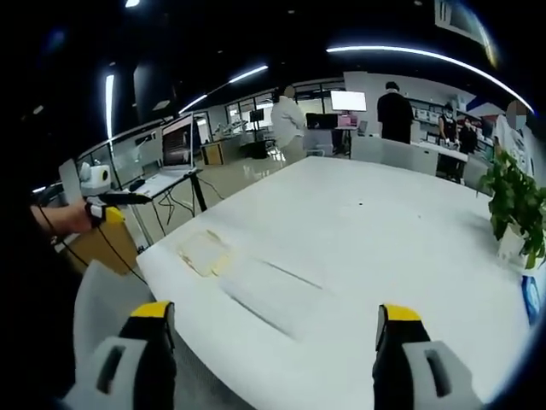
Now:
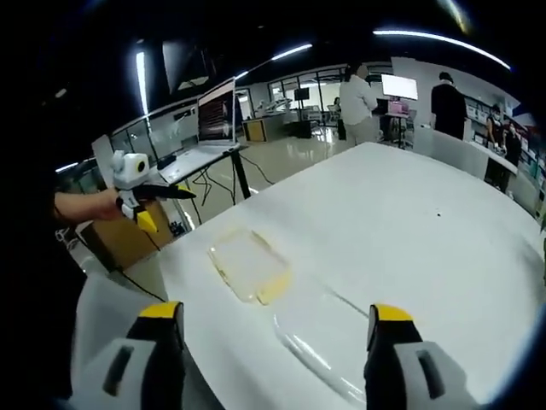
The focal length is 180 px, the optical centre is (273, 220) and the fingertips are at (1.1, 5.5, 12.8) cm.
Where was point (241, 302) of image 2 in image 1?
[202, 277]
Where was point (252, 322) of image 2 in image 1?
[209, 287]
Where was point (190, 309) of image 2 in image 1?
[167, 289]
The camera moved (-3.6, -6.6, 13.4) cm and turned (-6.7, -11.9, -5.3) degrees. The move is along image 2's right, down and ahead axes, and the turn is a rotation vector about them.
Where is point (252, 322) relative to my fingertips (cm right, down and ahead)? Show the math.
In image 1: (209, 287)
Lens distortion: too large to triangulate
Estimated depth ~ 23.9 cm
Right of the camera ~ -3.3 cm
Down from the camera ~ 15.4 cm
From the fingertips = (right, down, depth) - fingertips = (-3.3, 15.4, 23.9) - (1.1, 5.5, 12.8) = (-4.4, 9.9, 11.1) cm
Between the fingers? no
